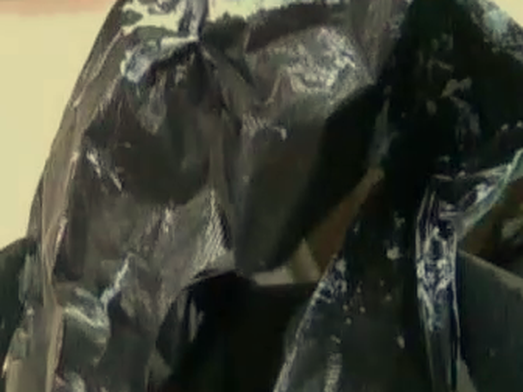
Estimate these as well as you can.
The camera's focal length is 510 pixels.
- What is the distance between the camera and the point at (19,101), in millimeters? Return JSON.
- {"result_mm": 531}
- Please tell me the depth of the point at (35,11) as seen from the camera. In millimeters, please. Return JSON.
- {"result_mm": 520}
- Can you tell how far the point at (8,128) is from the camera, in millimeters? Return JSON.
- {"result_mm": 530}
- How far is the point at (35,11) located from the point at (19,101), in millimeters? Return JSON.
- {"result_mm": 74}
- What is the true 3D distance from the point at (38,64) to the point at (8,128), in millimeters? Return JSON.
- {"result_mm": 62}
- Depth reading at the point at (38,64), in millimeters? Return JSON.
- {"result_mm": 534}
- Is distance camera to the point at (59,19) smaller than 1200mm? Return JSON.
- {"result": true}
